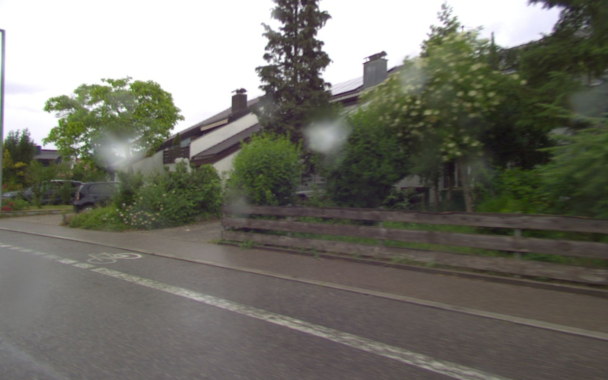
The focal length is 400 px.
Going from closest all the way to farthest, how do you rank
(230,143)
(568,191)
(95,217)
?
(568,191) < (95,217) < (230,143)

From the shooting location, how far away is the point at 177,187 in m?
13.3

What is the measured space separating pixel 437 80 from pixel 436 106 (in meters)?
0.45

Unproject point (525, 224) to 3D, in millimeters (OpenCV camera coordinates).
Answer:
(2919, 447, 5572)

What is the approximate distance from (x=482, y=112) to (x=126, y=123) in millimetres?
17355

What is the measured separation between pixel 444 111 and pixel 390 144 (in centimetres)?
125

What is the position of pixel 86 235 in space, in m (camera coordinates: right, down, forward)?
(-6.21, 1.25, 11.16)

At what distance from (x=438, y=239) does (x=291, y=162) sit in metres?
4.06

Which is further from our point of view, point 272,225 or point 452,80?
point 272,225

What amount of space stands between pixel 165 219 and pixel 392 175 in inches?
288

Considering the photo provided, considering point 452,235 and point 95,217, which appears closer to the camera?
point 452,235

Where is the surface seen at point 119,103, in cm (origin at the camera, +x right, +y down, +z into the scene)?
(-1115, -510, 2370)

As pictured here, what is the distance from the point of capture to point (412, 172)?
850cm

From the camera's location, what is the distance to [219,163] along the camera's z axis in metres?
19.8

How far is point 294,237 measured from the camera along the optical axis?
7.82m

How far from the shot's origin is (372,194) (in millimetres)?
8648

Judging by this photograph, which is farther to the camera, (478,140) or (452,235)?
(478,140)

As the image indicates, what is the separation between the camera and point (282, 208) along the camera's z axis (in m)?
8.10

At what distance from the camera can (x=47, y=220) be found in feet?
51.2

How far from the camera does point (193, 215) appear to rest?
43.8 ft

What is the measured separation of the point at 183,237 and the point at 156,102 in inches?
537

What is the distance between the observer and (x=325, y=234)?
8076 millimetres

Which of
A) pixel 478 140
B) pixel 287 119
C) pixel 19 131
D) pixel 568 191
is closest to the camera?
pixel 568 191
